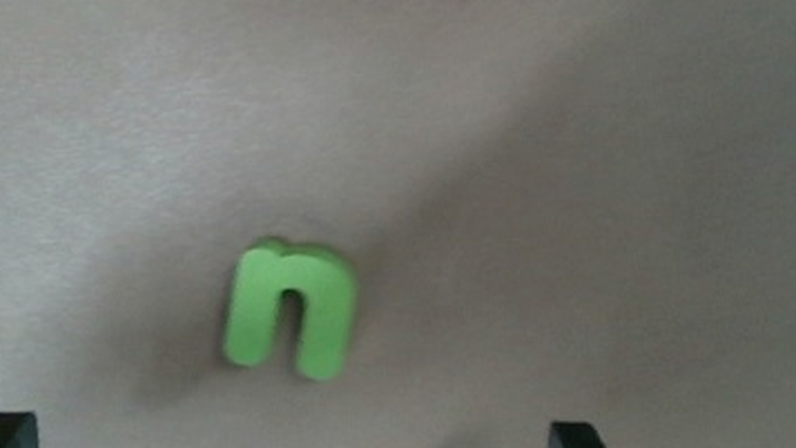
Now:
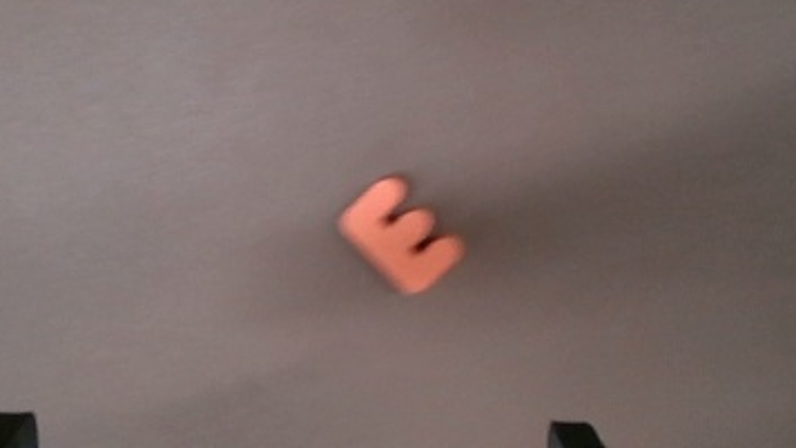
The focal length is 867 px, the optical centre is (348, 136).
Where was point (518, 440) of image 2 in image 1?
[724, 145]
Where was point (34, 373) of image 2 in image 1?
[1, 335]
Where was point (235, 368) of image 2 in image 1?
[283, 208]
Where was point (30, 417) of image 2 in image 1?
on the gripper
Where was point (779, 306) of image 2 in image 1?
out of view
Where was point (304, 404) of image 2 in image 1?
[401, 220]
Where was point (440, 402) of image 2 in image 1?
[593, 135]
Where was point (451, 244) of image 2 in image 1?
out of view
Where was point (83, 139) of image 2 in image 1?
out of view
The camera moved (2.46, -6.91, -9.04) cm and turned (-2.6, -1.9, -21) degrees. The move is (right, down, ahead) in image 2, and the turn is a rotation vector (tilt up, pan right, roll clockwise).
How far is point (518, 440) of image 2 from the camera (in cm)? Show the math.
In image 1: (724, 145)
Lens distortion: small
With the camera's turn undone = (724, 145) rotated by (2.6, 1.9, 21) degrees = (735, 247)
Parallax in x = 735 - 518 = 217 px
Pixels from centre = 735 - 348 = 387 px
Depth = (focal length · move right - pixels from centre · move ahead) / parallax = (867 · 2.46 - 387 · (-9.04)) / 217 = (2132.82 - (-3498.48)) / 217 = 5631.3 / 217 = 26.0 cm
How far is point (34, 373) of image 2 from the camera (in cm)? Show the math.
In image 1: (1, 335)
Lens distortion: small
With the camera's turn undone = (1, 335) rotated by (2.6, 1.9, 21) degrees = (-5, 163)
Parallax in y = 163 - 373 = -210 px
Pixels from centre = 163 - 136 = 27 px
Depth = (focal length · move down - pixels from centre · move ahead) / parallax = (867 · (-6.91) - 27 · (-9.04)) / (-210) = (-5990.97 - (-244.08)) / (-210) = -5746.89 / (-210) = 27.4 cm
